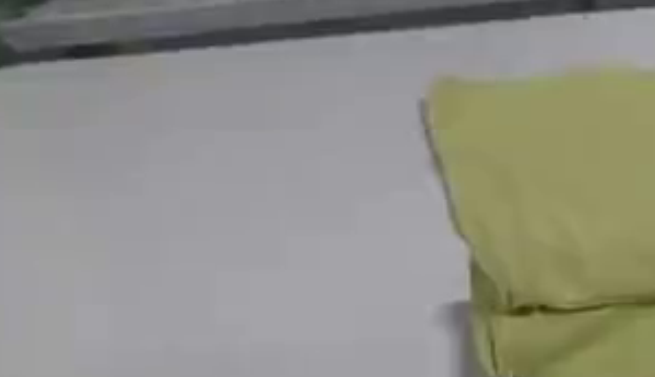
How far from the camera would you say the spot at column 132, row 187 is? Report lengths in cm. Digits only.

45.0

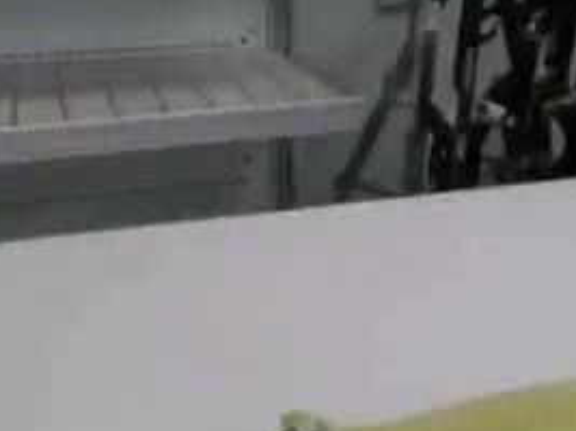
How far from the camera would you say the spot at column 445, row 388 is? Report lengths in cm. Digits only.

29.0

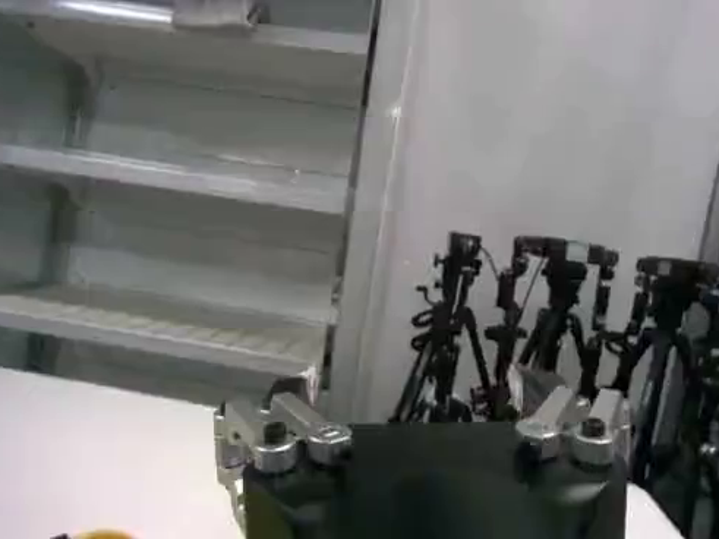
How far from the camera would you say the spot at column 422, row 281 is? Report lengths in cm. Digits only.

150.4

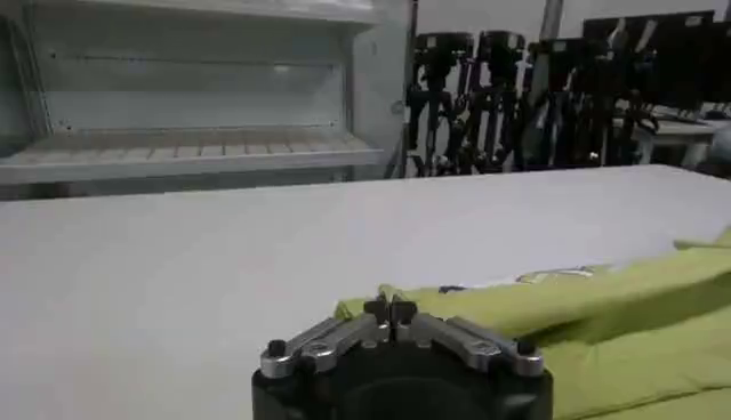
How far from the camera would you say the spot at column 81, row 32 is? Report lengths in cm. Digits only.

101.7

